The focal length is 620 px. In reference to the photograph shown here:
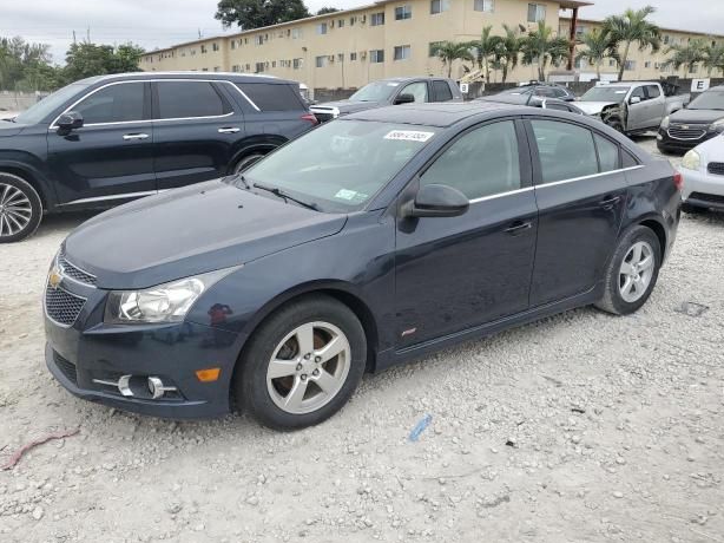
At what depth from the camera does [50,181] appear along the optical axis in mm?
6848

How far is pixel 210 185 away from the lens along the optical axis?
4.19 m

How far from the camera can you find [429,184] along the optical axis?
340 cm

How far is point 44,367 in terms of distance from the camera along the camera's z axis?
12.7 ft

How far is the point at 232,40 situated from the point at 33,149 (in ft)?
192

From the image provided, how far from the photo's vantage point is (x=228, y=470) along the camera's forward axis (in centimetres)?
294

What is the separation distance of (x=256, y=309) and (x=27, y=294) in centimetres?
331

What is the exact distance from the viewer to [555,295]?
4174mm

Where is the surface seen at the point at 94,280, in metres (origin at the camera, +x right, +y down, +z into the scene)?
(-1.26, 0.04, 2.94)

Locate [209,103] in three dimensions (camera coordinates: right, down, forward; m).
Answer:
(-1.91, -2.10, 7.77)

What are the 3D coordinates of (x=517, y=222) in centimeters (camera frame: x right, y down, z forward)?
(95, -30, 377)

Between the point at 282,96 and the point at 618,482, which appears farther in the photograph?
the point at 282,96

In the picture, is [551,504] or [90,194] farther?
[90,194]

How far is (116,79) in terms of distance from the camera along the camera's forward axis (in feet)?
23.8

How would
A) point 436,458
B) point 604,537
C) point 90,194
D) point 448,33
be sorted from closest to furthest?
point 604,537 → point 436,458 → point 90,194 → point 448,33

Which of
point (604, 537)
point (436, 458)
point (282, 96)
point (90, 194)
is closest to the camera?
point (604, 537)

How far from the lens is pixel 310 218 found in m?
3.24

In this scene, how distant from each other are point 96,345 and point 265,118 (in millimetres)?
5731

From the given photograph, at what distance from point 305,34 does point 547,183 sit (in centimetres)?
5141

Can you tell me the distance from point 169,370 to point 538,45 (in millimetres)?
38743

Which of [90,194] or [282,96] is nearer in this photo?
[90,194]

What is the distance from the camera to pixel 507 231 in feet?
12.2

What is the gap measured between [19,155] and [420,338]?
17.6 ft
